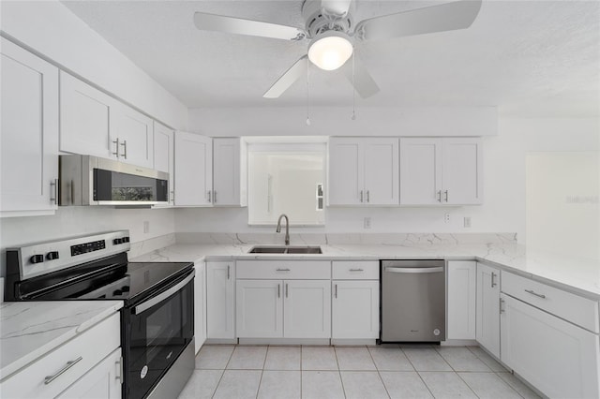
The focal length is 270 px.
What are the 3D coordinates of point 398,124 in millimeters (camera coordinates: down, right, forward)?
(-811, 1063, 2902)

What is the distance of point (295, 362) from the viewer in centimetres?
228

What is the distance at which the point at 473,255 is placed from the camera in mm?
2527

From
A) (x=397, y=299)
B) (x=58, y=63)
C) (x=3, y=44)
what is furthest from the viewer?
(x=397, y=299)

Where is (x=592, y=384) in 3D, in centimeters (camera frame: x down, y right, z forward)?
(101, 159, 147)

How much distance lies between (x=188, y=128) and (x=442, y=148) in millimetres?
2729

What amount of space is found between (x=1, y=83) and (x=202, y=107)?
1.92 meters

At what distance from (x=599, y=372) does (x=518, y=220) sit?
82.6 inches

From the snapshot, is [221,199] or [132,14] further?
[221,199]

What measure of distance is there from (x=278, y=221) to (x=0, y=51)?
7.71 ft

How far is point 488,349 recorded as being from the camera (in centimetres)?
232

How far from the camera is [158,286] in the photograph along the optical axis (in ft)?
5.43

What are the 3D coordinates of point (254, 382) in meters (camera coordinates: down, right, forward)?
(1.39, -0.34, 2.04)

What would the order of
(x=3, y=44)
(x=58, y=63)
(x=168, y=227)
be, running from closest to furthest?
(x=3, y=44)
(x=58, y=63)
(x=168, y=227)

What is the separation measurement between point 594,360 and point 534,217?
7.84ft

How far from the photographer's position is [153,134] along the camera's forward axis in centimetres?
225

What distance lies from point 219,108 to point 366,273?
2.29 m

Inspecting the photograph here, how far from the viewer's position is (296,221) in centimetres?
325

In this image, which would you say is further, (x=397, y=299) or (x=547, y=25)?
(x=397, y=299)

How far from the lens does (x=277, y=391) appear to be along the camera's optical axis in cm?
195

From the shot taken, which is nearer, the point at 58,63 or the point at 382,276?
the point at 58,63

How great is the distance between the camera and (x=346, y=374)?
84.2 inches

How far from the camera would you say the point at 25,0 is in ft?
3.99
